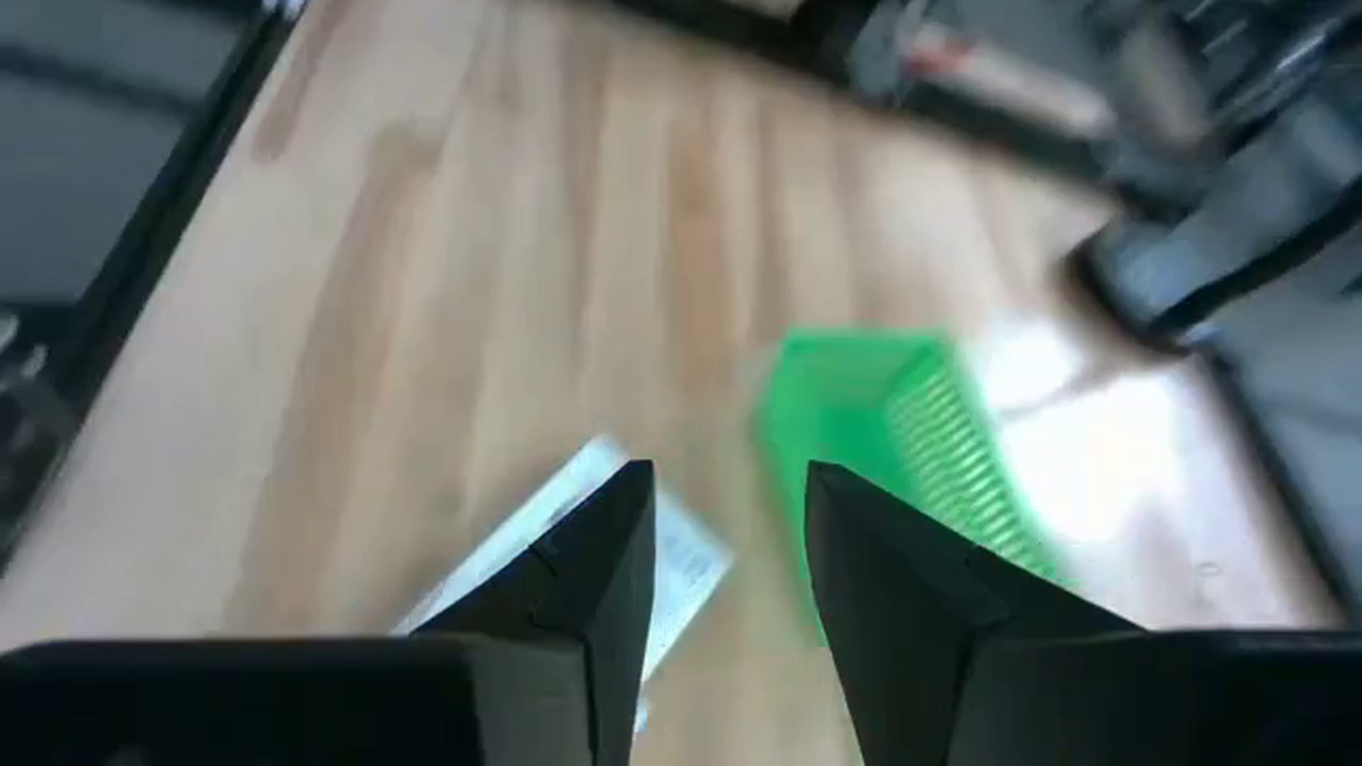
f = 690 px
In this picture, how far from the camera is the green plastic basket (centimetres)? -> Maybe 40.0 centimeters.
